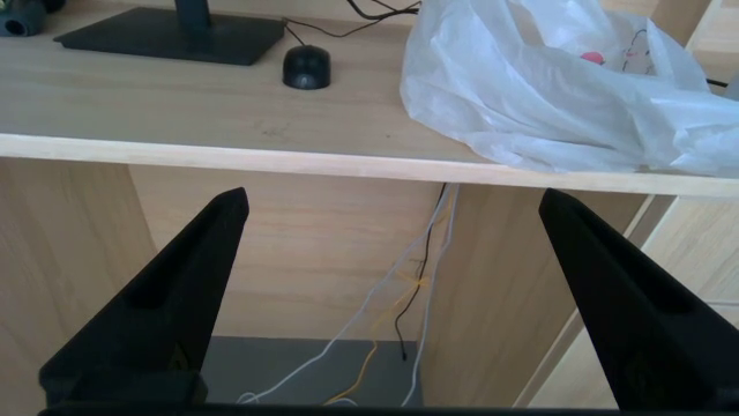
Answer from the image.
Compute the depth of pixel [641, 49] in camera coordinates. Measure in m. Number only.
0.393

Compute the depth of pixel [657, 311] in camera coordinates. Measure in m. Number only.
0.077

Compute the depth of pixel [437, 57] in camera coordinates. Measure in m. Number only.
0.304

Compute the depth of pixel [289, 333] in camera coordinates. Measure in m. Number only.
1.152

Compute the depth of pixel [587, 180] in camera coordinates. Measure in m. Number only.
0.292

Compute the depth of pixel [291, 355] in camera coordinates. Measure in m. Number only.
1.098

